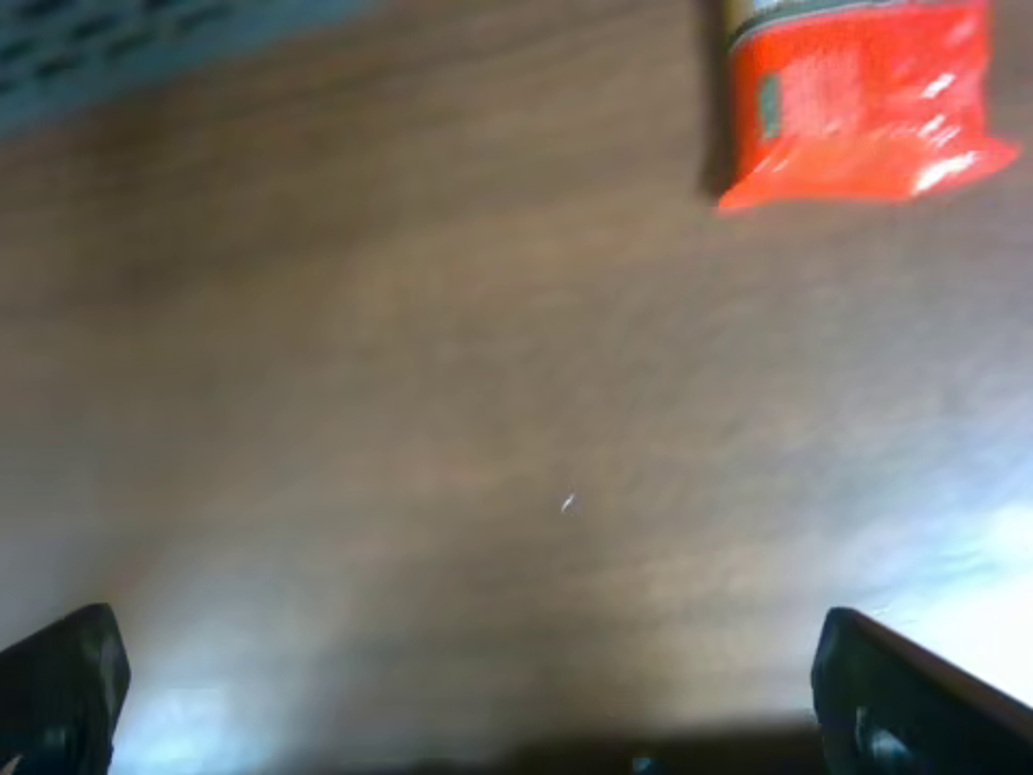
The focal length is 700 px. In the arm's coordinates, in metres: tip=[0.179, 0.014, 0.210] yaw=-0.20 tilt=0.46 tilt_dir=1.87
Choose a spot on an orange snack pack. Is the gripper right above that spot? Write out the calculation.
Orange snack pack: pixel (857, 72)
Where the gripper would land: (587, 450)
Offset right in the image ≈ 0.097 m
Offset up in the image ≈ 0.143 m
Image right, in the arm's axes = (cos(yaw), sin(yaw)) = (cos(-0.20), sin(-0.20)) = (0.980, -0.199)
Image up, in the arm's axes = (-sin(yaw), cos(yaw)) = (0.199, 0.980)
Move = offset right × image right + offset up × image up = 0.097 × (0.980, -0.199) + 0.143 × (0.199, 0.980) = (0.124, 0.121) m
Goal = tip + move = (0.179, 0.014) + (0.124, 0.121) = (0.303, 0.135) m
Length of the move = √(0.124² + 0.121²) = 0.173 m
Lined up (within 0.02 m)? 0.173 ≥ 0.02, so no
